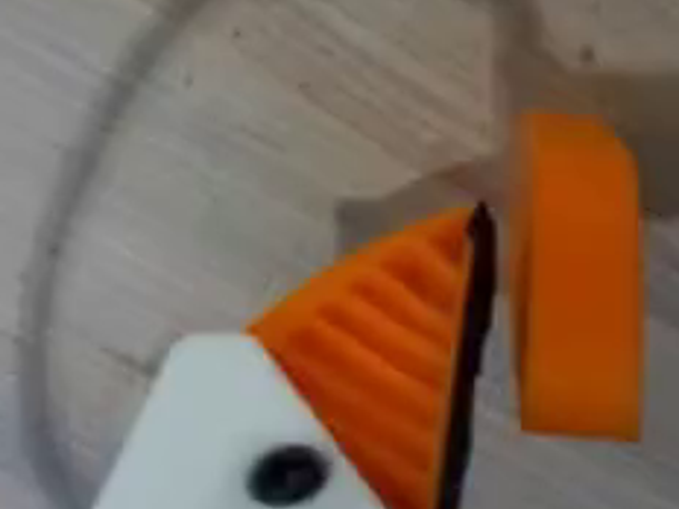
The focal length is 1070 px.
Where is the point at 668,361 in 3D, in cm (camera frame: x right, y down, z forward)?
(7.9, 2.6, 25.1)

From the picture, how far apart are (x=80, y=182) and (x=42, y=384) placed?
0.049 metres

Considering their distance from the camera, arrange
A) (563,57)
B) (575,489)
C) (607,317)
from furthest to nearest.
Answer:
(575,489) → (563,57) → (607,317)

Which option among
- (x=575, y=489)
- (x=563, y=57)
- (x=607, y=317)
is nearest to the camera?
(x=607, y=317)

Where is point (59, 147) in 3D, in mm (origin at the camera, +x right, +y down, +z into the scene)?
(-59, -24, 253)

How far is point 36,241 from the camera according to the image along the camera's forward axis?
260 millimetres

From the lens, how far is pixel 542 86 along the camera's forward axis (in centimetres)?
23.7

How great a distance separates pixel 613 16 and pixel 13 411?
0.166 metres

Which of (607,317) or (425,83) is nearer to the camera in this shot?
(607,317)

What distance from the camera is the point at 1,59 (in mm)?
249

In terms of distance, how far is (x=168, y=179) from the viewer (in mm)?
253

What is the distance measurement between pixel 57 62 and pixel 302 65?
5.2cm

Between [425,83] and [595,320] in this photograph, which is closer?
[595,320]

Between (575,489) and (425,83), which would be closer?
(425,83)

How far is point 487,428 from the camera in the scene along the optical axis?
261 millimetres

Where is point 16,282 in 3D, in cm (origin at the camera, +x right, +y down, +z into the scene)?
(-7.0, 0.6, 26.4)

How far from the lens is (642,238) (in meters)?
0.243

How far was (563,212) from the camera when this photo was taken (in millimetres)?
182

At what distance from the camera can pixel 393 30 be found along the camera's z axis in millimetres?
237

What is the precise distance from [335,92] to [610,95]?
62 mm

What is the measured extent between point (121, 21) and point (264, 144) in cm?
3.9

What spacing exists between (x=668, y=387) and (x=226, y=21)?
13.3 cm

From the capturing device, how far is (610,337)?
17.4cm
